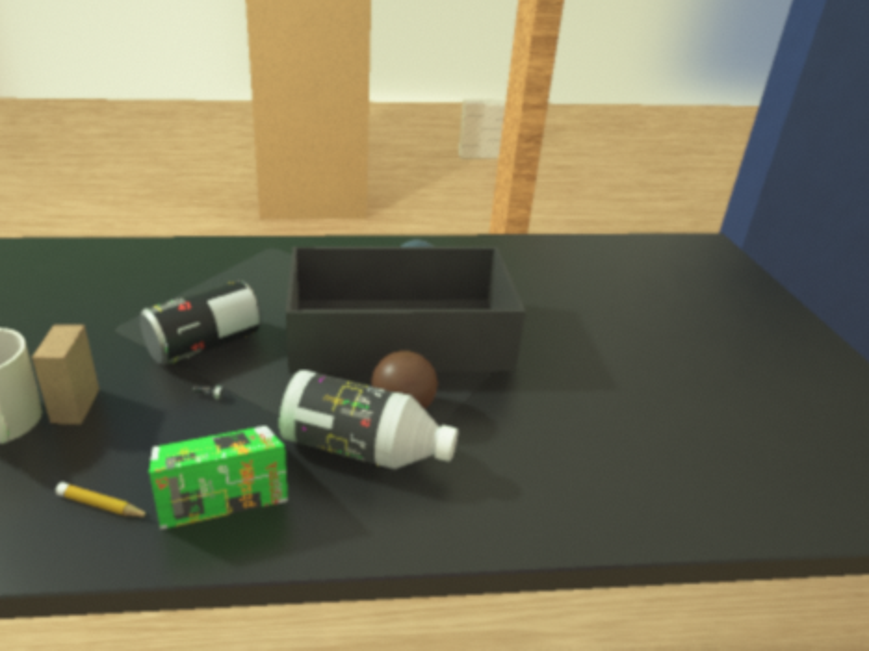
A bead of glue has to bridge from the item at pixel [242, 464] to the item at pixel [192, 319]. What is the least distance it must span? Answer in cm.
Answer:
11.5
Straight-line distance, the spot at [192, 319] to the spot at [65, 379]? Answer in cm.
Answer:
14.6
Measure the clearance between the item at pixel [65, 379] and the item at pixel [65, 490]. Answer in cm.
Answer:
8.9
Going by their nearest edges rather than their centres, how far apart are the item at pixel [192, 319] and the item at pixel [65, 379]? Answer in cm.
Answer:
6.7
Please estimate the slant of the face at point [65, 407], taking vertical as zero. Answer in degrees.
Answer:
0
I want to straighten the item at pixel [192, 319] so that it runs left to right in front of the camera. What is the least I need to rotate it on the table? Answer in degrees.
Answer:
42
